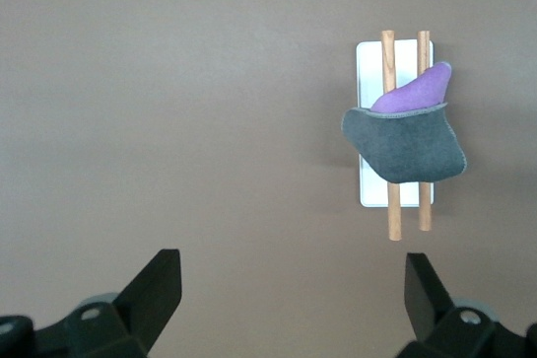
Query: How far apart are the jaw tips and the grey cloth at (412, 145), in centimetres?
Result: 29.0 centimetres
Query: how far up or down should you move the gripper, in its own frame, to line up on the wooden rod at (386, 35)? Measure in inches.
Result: up: 5.6 inches
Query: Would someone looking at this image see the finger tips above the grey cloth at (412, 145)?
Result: no
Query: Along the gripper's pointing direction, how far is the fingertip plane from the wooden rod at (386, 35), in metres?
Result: 0.269 metres
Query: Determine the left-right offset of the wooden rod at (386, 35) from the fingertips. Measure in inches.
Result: right: 3.3 inches
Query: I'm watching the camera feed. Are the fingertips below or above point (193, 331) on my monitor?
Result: above
